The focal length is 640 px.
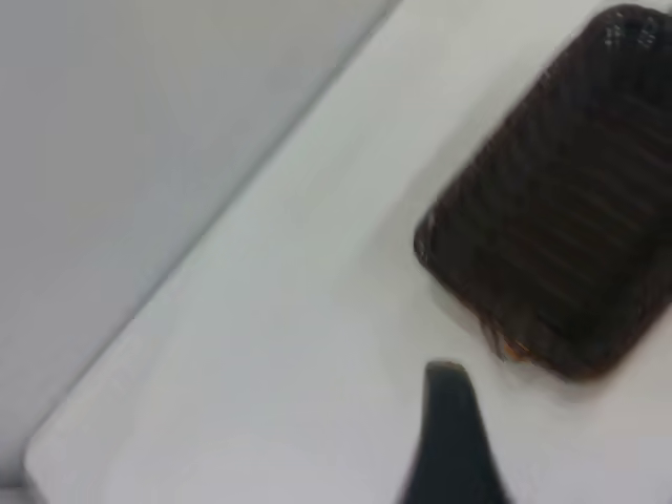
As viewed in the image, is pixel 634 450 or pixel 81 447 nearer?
pixel 634 450

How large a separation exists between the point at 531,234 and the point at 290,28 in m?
0.359

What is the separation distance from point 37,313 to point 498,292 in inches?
19.95

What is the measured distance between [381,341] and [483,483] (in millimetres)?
636

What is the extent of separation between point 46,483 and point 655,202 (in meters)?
0.762

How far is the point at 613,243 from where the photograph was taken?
61.5cm

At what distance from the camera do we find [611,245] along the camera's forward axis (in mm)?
616

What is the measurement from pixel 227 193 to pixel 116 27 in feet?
0.905

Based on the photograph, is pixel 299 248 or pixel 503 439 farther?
pixel 299 248

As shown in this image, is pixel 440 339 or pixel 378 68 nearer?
pixel 440 339

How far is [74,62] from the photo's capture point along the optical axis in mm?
584

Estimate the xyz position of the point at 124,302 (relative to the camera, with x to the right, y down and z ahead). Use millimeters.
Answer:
(-277, 55, 819)

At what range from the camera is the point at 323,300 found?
0.755 m

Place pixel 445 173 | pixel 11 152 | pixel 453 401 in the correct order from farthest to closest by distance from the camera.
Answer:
pixel 445 173, pixel 11 152, pixel 453 401

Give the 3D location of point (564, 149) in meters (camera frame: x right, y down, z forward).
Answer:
(0.225, -0.113, 0.660)

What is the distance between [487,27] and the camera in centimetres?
79.5

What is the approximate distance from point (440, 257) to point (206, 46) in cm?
32.7

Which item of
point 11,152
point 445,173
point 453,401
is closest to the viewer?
point 453,401

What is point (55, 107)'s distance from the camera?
597 millimetres

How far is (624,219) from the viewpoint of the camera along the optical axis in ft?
2.031

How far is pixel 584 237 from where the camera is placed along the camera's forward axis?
62.7cm

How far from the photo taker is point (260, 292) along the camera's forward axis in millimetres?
786

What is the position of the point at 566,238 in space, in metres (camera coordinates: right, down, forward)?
(0.218, -0.020, 0.632)
